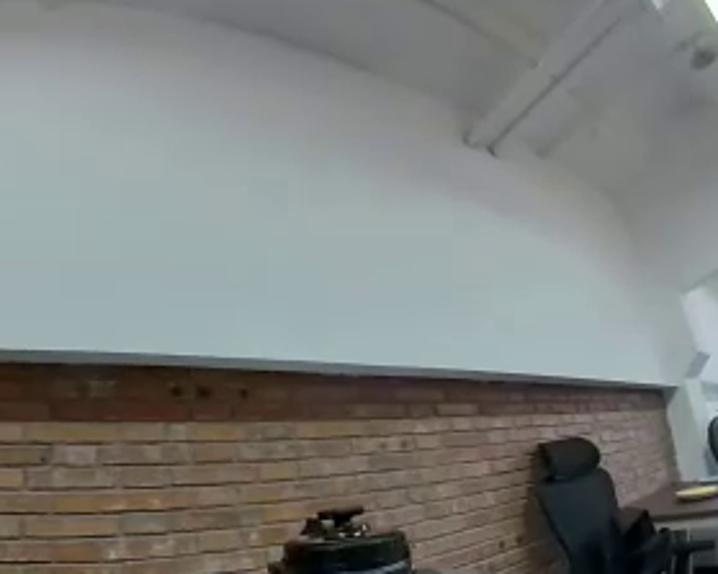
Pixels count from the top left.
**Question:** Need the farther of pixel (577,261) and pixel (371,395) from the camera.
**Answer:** pixel (577,261)

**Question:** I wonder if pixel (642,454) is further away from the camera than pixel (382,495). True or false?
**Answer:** true

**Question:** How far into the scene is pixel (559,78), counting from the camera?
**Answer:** 1.90 m

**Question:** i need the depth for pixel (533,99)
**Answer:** 2.03 m

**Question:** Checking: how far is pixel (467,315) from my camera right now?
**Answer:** 1.46 m

